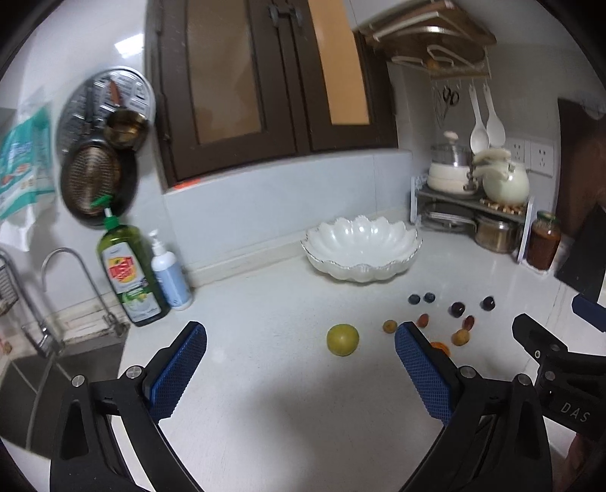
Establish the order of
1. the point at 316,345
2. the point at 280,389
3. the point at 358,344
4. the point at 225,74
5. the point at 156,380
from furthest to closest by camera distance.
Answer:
1. the point at 225,74
2. the point at 316,345
3. the point at 358,344
4. the point at 280,389
5. the point at 156,380

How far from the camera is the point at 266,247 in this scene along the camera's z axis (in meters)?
0.61

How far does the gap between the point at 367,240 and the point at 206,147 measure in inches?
19.65

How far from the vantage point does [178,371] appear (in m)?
0.08

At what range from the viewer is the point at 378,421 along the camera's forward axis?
0.712 feet

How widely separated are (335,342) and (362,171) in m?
0.52

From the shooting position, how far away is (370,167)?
0.65 metres

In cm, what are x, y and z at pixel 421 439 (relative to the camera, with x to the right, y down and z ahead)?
(14.0, 21.2, 17.8)

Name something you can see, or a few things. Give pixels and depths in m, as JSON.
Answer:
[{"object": "green bottle", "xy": [128, 273], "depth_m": 0.380}, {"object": "yellow-green fruit", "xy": [342, 339], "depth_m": 0.309}]

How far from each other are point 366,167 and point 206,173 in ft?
1.49

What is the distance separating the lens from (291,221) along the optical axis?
2.023ft

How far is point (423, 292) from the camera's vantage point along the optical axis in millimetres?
419

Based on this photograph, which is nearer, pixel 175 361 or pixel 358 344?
pixel 175 361

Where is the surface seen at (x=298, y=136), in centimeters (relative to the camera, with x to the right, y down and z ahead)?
(-0.5, -34.0, 59.6)

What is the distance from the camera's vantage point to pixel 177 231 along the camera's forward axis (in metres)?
0.50

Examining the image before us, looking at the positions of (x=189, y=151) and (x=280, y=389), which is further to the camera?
(x=189, y=151)

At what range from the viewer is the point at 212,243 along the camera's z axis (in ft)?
1.81

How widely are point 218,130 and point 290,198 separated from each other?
0.27 metres
